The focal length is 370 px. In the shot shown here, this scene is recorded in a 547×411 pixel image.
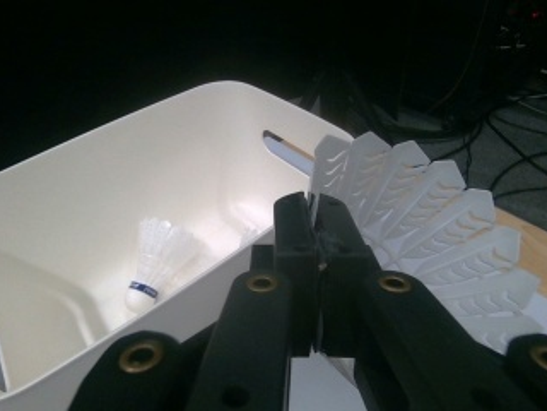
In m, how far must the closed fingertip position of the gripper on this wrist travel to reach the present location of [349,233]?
0.026

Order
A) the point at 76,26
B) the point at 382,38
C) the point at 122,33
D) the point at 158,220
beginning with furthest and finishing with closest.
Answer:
the point at 382,38 → the point at 122,33 → the point at 76,26 → the point at 158,220

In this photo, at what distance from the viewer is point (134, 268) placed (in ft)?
1.218

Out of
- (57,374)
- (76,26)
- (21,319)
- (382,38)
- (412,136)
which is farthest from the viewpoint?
(412,136)

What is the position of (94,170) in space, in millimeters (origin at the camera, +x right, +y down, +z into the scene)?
(-151, -30, 311)

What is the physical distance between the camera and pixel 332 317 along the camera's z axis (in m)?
0.078

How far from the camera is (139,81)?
1.205 meters

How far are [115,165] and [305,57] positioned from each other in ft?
4.429

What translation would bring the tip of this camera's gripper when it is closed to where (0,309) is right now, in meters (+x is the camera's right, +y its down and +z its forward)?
(-0.201, 0.067, 0.148)

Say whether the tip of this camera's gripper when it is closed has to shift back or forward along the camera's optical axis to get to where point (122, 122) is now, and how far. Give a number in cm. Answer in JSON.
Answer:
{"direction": "forward", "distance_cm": 19.5}

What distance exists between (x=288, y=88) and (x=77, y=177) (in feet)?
4.439

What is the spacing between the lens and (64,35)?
1016 mm

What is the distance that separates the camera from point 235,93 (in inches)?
13.43

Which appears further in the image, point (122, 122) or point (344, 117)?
point (344, 117)

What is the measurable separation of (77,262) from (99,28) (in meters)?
0.969

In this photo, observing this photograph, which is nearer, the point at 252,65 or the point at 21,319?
the point at 21,319

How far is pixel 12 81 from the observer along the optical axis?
999 millimetres

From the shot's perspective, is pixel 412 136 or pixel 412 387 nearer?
pixel 412 387

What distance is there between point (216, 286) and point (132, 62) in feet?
3.813

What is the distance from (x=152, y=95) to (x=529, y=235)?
117.5 centimetres

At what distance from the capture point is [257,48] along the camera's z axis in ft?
4.573

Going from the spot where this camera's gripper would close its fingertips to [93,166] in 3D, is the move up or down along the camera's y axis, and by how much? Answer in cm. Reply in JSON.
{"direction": "up", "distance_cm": 3.9}

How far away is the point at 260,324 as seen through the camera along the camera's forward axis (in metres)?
0.062

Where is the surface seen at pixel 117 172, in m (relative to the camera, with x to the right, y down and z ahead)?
(-0.137, -0.029, 0.324)

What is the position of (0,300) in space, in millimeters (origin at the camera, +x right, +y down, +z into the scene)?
(-198, 69, 266)

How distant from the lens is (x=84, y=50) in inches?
41.93

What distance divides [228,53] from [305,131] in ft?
3.835
